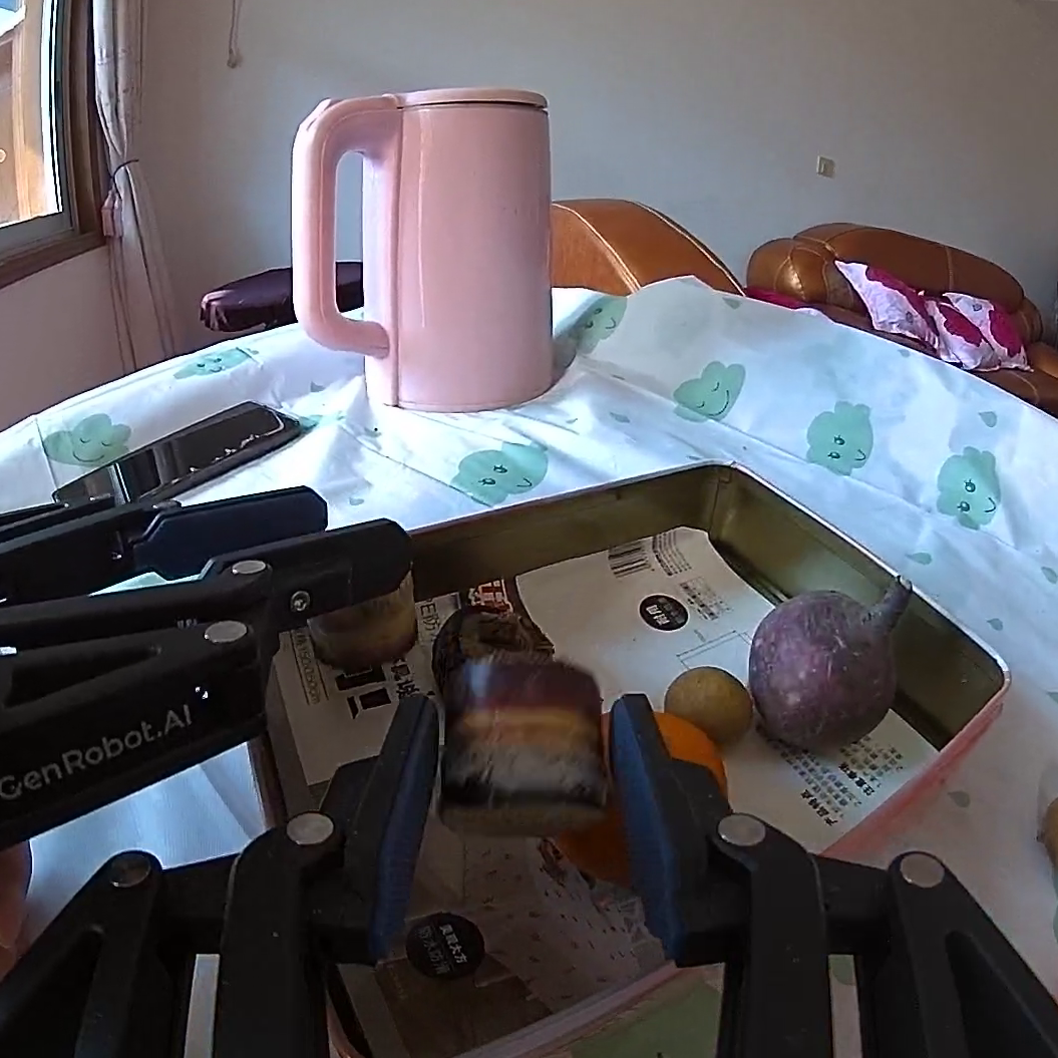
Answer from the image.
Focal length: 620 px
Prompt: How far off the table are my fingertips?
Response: I'd estimate 1.9in.

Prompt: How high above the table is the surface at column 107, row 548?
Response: Its height is 2.9in.

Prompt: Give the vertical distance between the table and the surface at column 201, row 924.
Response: It's 3.1in up.

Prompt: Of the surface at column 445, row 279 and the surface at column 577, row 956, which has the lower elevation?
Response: It's the surface at column 577, row 956.

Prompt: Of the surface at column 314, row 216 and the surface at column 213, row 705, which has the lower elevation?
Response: It's the surface at column 213, row 705.

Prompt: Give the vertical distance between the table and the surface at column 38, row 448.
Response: Its height is 0.7in.

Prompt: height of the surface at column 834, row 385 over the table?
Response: Its height is 1.2in.

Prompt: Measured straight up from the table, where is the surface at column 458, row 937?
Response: Its height is 0.0in.

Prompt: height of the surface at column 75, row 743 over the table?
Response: It's 3.8in up.

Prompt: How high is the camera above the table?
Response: It's 6.1in up.

